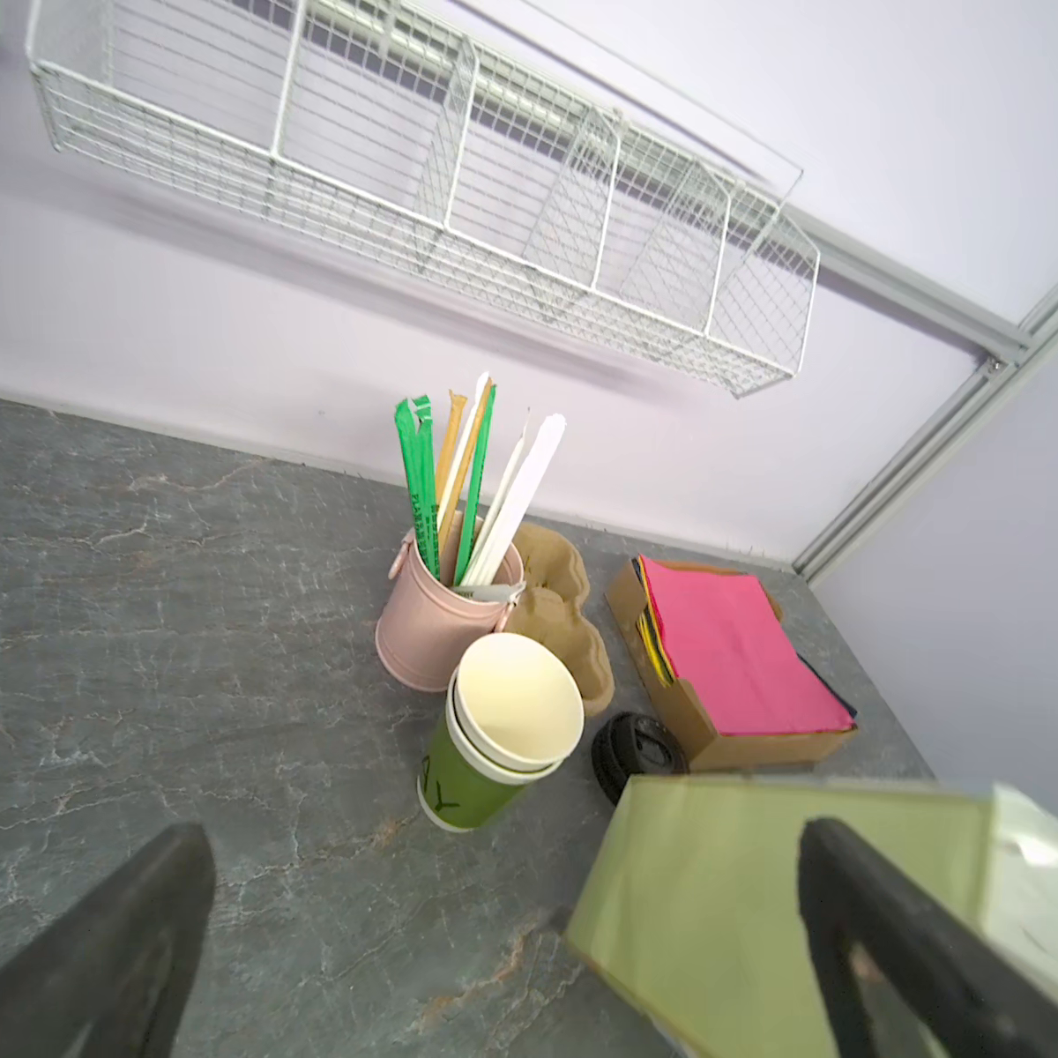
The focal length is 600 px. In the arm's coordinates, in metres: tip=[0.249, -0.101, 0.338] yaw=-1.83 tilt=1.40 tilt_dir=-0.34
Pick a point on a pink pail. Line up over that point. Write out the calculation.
Pink pail: at (432, 622)
Spot straight below the gripper: below the picture
Error right in the picture: about 0.059 m
Error up in the picture: about 0.280 m
Picture right, in the arm's axes = (cos(yaw), sin(yaw)) = (cos(-1.83), sin(-1.83)) = (-0.256, -0.967)
Picture up, in the arm's axes = (-sin(yaw), cos(yaw)) = (0.967, -0.256)
Move = error right * picture right + error up * picture up = 0.059 * (-0.256, -0.967) + 0.280 * (0.967, -0.256) = (0.256, -0.129) m
Goal = tip + move = (0.249, -0.101) + (0.256, -0.129) = (0.505, -0.230) m
Length of the move = sqrt(0.256^2 + (-0.129)^2) = 0.287 m
Lined up already (within 0.02 m)? 0.287 >= 0.02, so no
